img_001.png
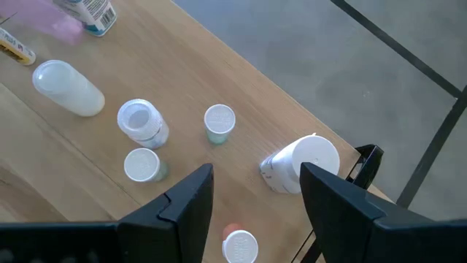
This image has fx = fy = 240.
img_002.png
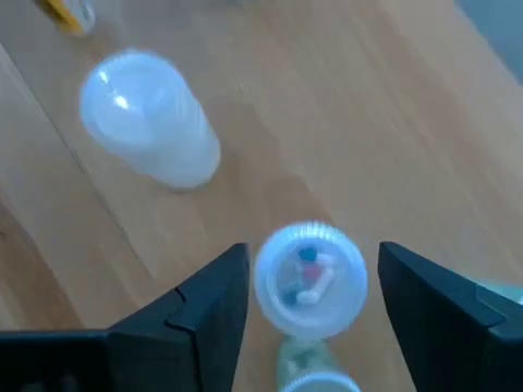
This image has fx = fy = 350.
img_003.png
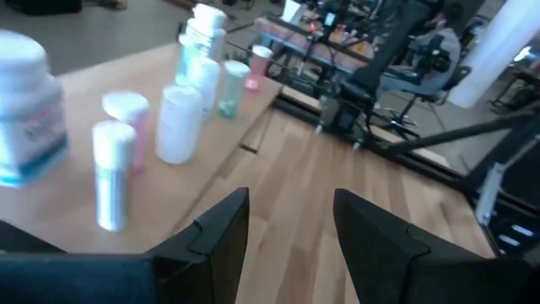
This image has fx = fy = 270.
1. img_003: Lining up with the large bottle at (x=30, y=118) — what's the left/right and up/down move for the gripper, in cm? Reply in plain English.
The move is 14.8 centimeters to the left and 2.2 centimeters up.
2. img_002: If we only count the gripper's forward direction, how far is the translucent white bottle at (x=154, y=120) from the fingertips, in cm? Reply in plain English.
Estimated 0.6 centimeters.
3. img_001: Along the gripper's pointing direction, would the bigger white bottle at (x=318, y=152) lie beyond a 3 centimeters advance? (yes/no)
yes
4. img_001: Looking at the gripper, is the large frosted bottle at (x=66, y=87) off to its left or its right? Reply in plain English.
Left, I think.
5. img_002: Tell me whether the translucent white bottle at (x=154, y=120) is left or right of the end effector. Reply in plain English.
That's left.
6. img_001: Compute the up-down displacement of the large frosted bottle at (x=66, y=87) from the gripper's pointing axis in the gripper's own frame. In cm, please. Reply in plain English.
2.2 centimeters up in the tool frame.
